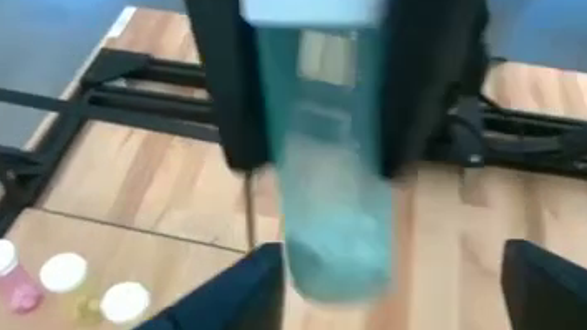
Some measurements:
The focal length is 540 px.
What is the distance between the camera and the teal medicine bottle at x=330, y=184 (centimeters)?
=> approx. 9.5 centimetres
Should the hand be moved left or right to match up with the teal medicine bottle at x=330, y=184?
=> left
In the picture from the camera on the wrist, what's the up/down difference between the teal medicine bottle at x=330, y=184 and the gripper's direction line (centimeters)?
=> up 2.1 centimetres
